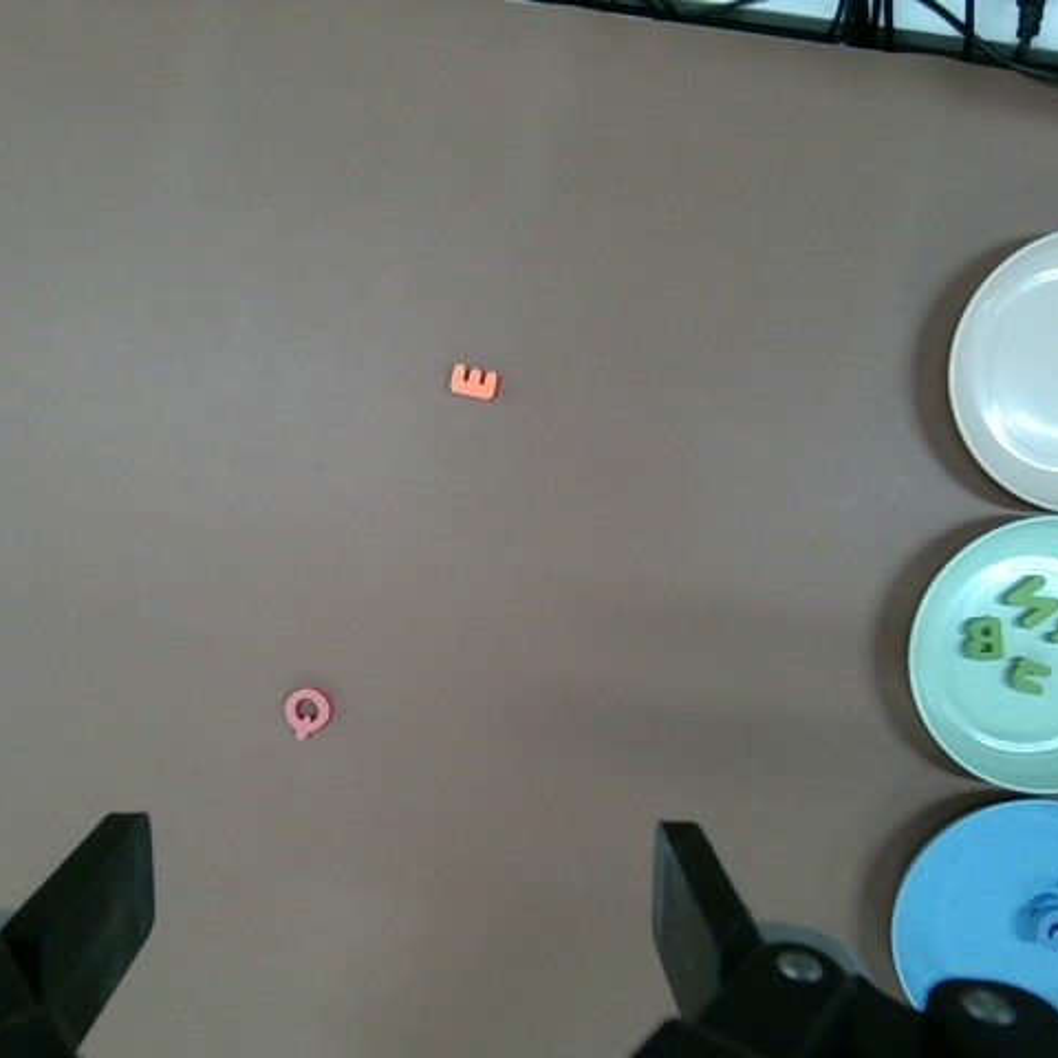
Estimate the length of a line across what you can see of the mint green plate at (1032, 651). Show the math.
Real size ≈ 19.6 cm
Opposite edges: (1032, 519), (1032, 792)
Size in the image = 792 − 519 = 273 px
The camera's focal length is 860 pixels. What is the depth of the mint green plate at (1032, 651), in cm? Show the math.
Distance = focal length × real size ÷ size in the image = 860 × 19.6 ÷ 273 = 61.7 cm
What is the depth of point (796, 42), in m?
0.602
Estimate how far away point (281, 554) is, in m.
0.634
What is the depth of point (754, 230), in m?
0.610
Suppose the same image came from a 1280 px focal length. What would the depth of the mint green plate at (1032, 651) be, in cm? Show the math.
Distance = focal length × real size ÷ size in the image = 1280 × 19.6 ÷ 273 = 91.9 cm
